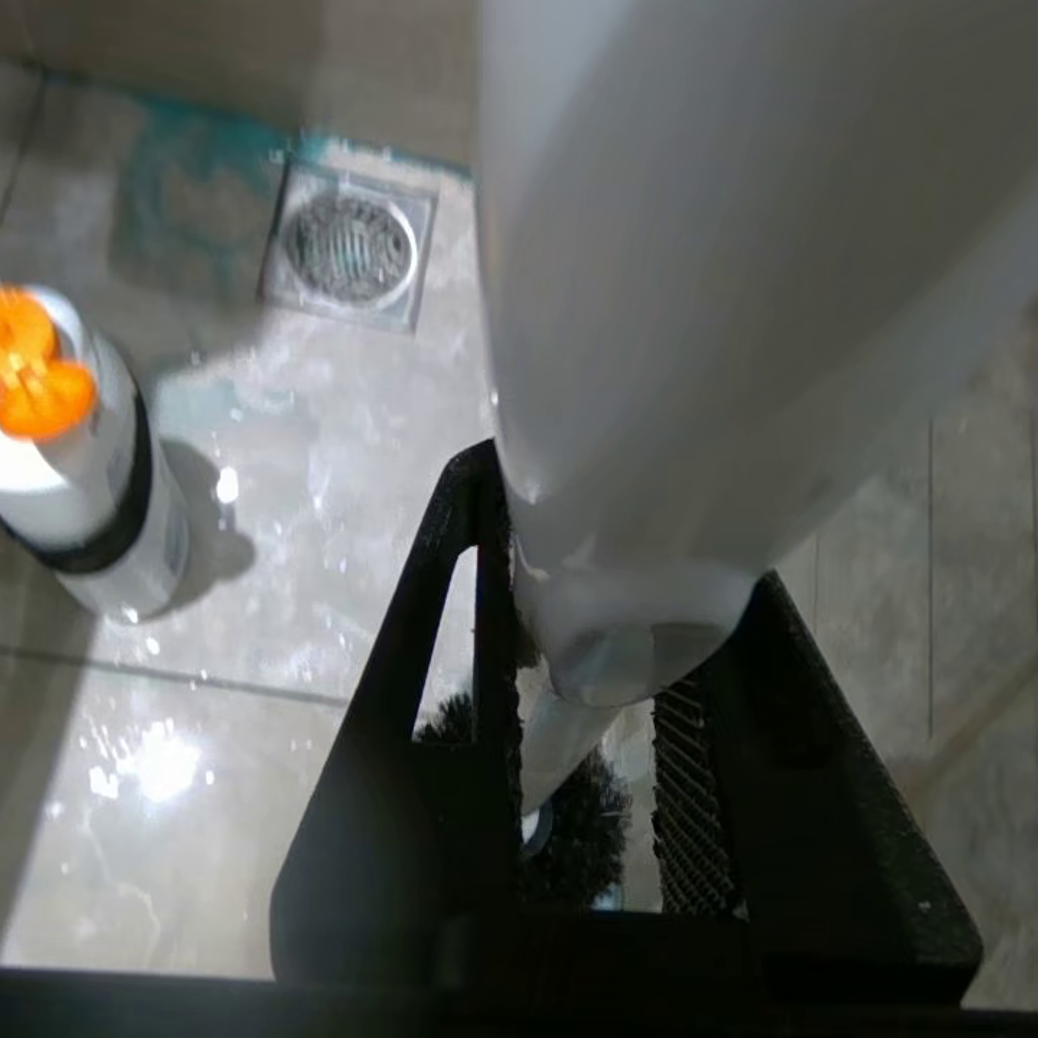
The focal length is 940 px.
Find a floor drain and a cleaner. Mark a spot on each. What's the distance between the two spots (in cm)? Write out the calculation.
Floor drain: at (345, 254), depth ≈ 60.4 cm
Cleaner: at (51, 427), depth ≈ 26.6 cm
Gap across the image ≈ 14.7 cm
Depth gap = 60.4 − 26.6 = 33.8 cm
Total distance = √(gap across the image² + depth gap²) = √(14.7² + 33.8²) = 36.9 cm
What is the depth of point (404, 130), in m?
0.609
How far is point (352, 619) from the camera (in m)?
0.540
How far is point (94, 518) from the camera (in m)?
0.344
